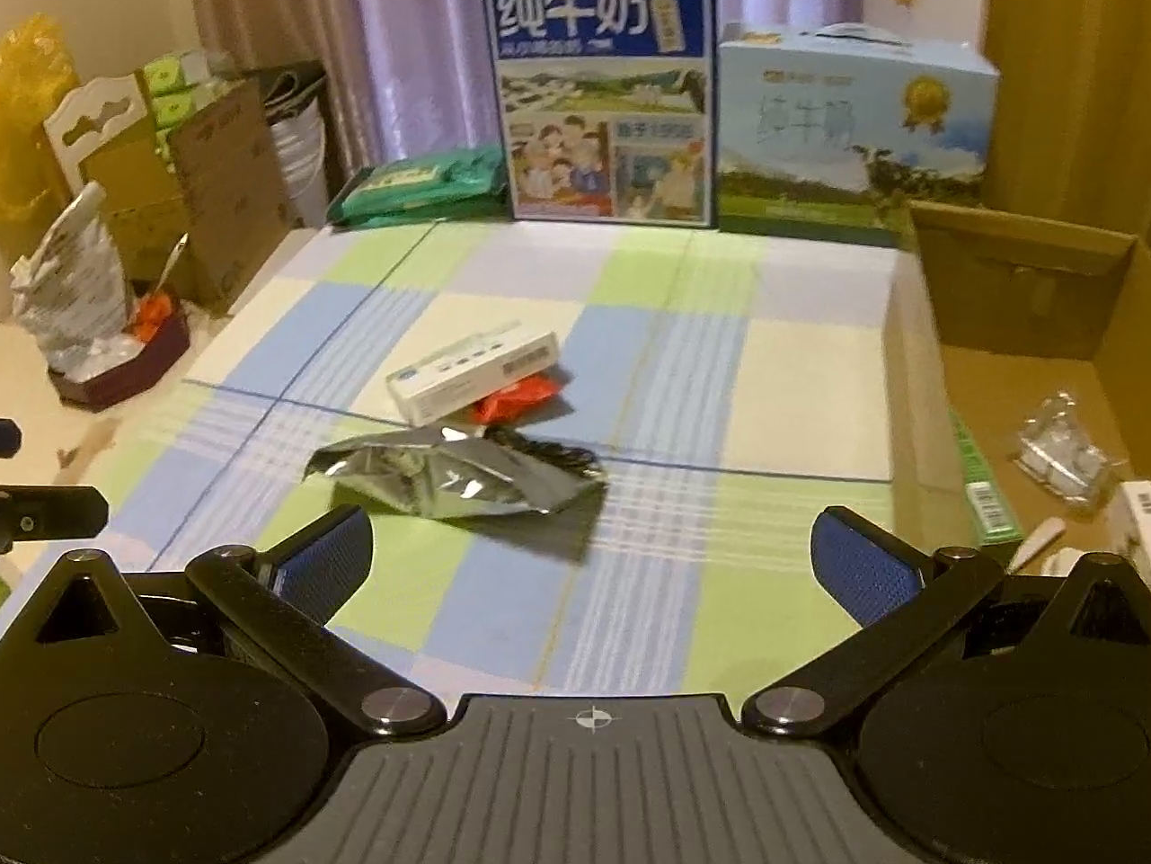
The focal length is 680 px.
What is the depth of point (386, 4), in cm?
145.7
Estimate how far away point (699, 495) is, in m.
0.43
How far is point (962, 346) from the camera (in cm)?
50.8
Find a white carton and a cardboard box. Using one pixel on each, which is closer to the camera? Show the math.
White carton: pixel (466, 370), depth ≈ 47.2 cm
Cardboard box: pixel (222, 191), depth ≈ 120.7 cm
Compare the depths: 47.2 < 120.7
Closer to the camera: white carton
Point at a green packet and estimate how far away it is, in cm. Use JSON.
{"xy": [456, 183], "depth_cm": 71.9}
